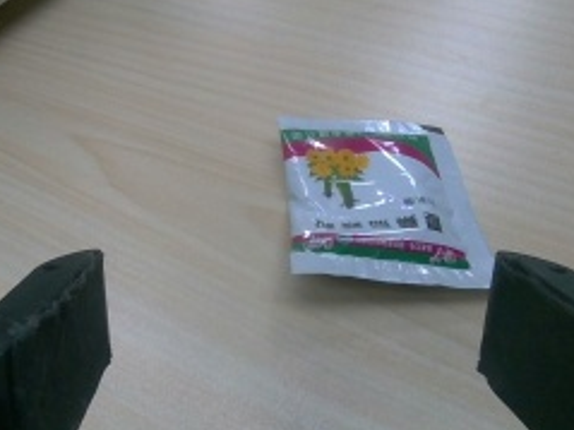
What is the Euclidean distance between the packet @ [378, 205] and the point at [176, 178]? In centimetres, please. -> 7.7cm.
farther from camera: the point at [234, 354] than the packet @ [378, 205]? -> Nope.
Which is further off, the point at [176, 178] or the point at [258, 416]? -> The point at [176, 178].
